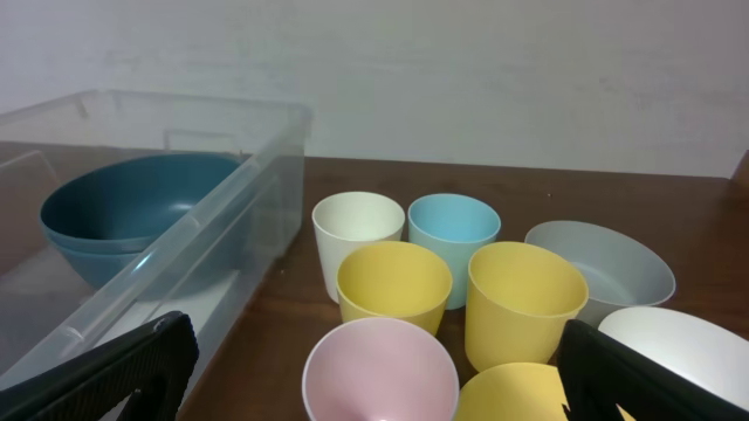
fingertips → the pink cup ... 15.1 cm.
lateral gap to the container at [78, 321] ... Left: 10.8 cm.
the container at [78, 321] camera distance ... 13.9 cm.
